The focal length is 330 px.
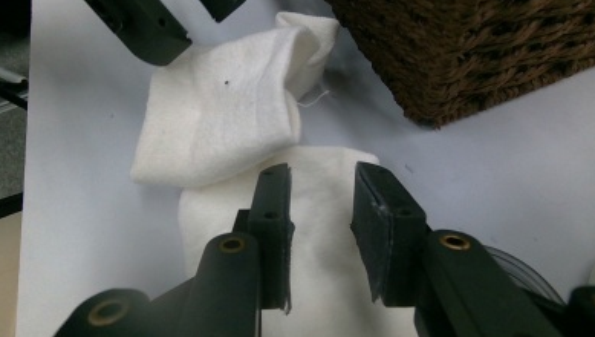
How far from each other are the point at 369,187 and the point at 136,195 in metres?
0.11

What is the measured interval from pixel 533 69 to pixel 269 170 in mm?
129

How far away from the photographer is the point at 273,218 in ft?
0.24

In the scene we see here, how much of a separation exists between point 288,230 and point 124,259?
0.10 metres

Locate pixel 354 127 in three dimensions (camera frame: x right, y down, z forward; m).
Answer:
(0.027, -0.020, 0.161)

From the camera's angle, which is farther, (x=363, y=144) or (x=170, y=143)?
(x=363, y=144)

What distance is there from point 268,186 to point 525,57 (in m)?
0.12

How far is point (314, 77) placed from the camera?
15.3 cm

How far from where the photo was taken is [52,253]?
0.469 feet

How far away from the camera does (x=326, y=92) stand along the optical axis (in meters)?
0.17

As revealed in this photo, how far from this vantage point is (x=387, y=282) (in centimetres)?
7.6

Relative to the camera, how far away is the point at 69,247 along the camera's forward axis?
14.3 centimetres

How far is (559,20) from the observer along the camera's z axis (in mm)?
125

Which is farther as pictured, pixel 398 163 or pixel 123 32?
pixel 398 163

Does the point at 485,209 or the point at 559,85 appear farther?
the point at 559,85

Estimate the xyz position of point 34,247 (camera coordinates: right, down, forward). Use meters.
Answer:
(-0.117, 0.035, 0.145)

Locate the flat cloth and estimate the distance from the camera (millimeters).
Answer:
(222,103), 122 millimeters

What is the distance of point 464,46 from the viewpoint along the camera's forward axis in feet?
0.38
